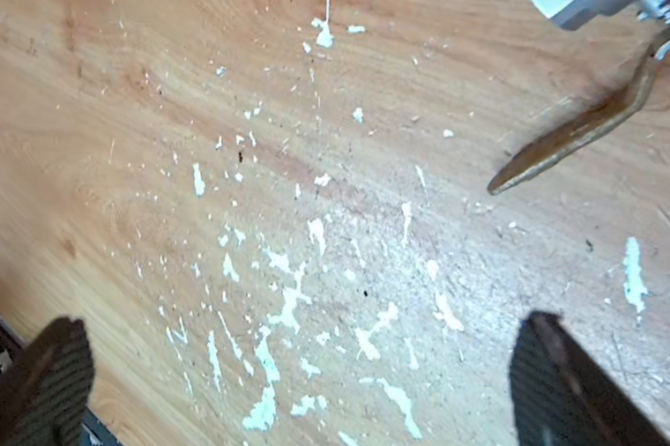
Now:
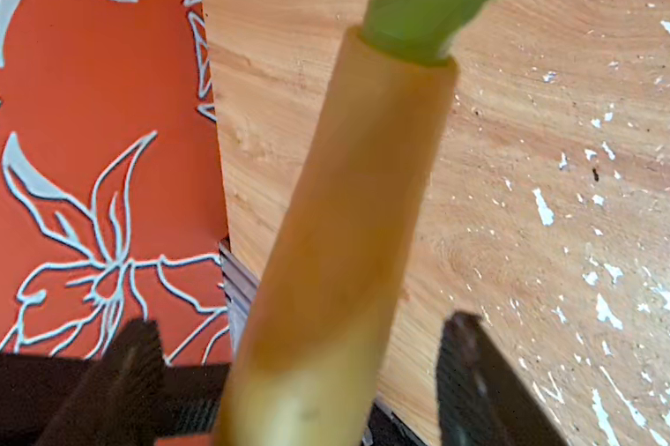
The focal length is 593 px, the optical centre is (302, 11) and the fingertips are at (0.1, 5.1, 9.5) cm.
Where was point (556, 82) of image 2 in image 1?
[225, 76]
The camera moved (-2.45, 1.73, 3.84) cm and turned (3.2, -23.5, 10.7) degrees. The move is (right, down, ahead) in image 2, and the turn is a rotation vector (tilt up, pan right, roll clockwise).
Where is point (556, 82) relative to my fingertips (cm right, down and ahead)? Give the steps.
Same point in image 1: (225, 76)
Lens distortion: small
Corrected for the turn = (225, 76) rotated by (-3.2, 23.5, -10.7) degrees = (490, 103)
Parallax in x = 490 - 556 = -66 px
Pixels from centre = 490 - 302 = 188 px
Depth = (focal length * move right - pixels from centre * move ahead) / parallax = (593 * (-2.45) - 188 * 3.84) / (-66) = (-1452.85 - 721.92) / (-66) = -2174.77 / (-66) = 33.0 cm
Right of the camera ≈ 14.2 cm
Down from the camera ≈ 3.7 cm
Offset = (right, down, depth) - fingertips = (14.2, 3.7, 33.0) - (0.1, 5.1, 9.5) = (14.1, -1.4, 23.5) cm
Between the fingers? no
